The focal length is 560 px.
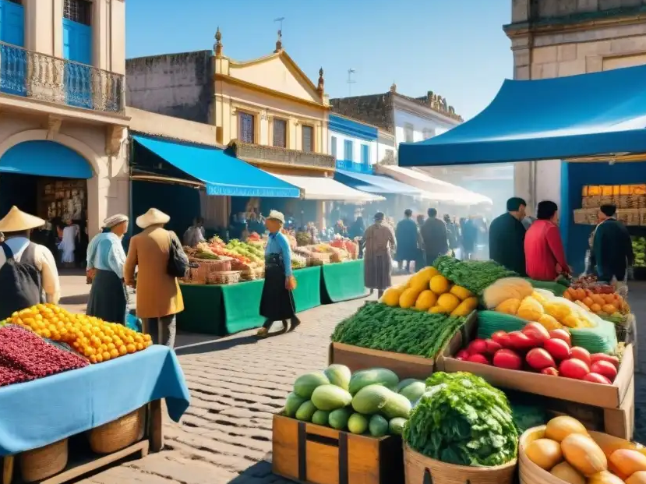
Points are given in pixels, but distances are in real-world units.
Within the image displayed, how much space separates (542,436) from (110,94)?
13.7 metres

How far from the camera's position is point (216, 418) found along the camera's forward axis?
4863 millimetres

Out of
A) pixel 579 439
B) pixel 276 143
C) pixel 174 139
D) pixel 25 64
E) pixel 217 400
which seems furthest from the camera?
pixel 276 143

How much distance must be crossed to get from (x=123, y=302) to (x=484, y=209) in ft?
130

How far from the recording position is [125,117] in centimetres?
1441

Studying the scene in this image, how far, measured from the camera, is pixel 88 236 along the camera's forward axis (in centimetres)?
1483

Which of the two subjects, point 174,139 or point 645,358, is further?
point 174,139

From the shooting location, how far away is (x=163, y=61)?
69.0ft

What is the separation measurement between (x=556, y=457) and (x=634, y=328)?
391cm

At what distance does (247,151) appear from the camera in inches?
791

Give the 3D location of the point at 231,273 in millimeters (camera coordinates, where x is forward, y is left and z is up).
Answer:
(8408, 1380, -476)

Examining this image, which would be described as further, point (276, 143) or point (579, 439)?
point (276, 143)

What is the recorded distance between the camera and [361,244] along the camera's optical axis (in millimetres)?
17476

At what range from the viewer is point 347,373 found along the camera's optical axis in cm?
389

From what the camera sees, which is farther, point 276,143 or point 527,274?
point 276,143

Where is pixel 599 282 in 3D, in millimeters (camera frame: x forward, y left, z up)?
(6635, -3232, -470)

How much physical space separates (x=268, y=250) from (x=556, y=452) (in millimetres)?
5638

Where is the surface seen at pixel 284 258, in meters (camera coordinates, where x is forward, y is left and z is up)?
(8.05, 0.56, -0.23)

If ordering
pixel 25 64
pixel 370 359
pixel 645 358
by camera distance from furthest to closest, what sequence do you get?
pixel 25 64 → pixel 645 358 → pixel 370 359

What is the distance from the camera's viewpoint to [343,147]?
92.5 feet

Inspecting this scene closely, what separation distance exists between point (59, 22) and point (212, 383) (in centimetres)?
1119

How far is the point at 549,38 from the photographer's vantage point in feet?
43.0

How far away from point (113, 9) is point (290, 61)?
32.9 feet
